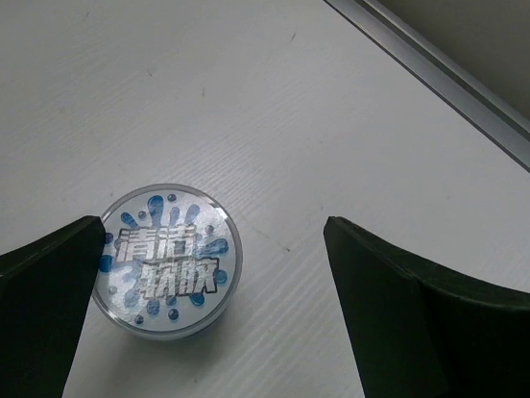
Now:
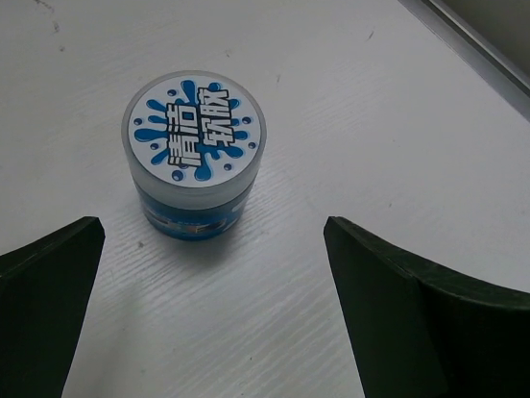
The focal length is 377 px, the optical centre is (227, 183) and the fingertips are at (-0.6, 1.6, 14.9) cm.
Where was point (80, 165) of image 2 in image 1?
[6, 212]
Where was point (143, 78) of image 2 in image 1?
[66, 110]
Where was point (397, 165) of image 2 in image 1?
[328, 167]
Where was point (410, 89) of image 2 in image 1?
[335, 87]
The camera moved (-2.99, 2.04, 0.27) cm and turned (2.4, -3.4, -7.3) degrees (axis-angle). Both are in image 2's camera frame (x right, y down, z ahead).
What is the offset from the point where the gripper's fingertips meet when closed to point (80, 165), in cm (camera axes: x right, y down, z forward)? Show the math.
In image 1: (6, 212)
Lens distortion: small
Without the rotation = (6, 212) rotated by (-2.4, 3.4, 7.3) degrees = (32, 201)
Disparity in x = 32 - 80 = -48 px
Pixels from centre = 32 - 227 = -195 px
Depth = (focal length · move right - pixels from centre · move ahead) / disparity = (377 · (-2.99) - (-195) · 0.27) / (-48) = (-1127.23 - (-52.65)) / (-48) = -1074.58 / (-48) = 22.4 cm
Right of the camera = (x - centre x) · depth / focal length = (80 - 227) · 22.4 / 377 = -8.7 cm
Down from the camera = (y - centre y) · depth / focal length = (165 - 183) · 22.4 / 377 = -1.1 cm
From the fingertips = (right, down, depth) - fingertips = (-8.7, -1.1, 22.4) - (-0.6, 1.6, 14.9) = (-8.1, -2.7, 7.5) cm
Would the fingertips close on that exact spot? no
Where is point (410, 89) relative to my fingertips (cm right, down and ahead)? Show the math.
In image 1: (335, 87)
Lens distortion: small
Without the rotation = (335, 87) rotated by (-2.4, 3.4, 7.3) degrees = (369, 118)
Disparity in x = 369 - 410 = -41 px
Pixels from centre = 369 - 227 = 142 px
Depth = (focal length · move right - pixels from centre · move ahead) / disparity = (377 · (-2.99) - 142 · 0.27) / (-41) = (-1127.23 - 38.34) / (-41) = -1165.57 / (-41) = 28.4 cm
Right of the camera ≈ 14.0 cm
Down from the camera ≈ -7.1 cm
From the fingertips = (right, down, depth) - fingertips = (14.0, -7.1, 28.4) - (-0.6, 1.6, 14.9) = (14.6, -8.7, 13.5) cm
Would the fingertips close on that exact spot? no
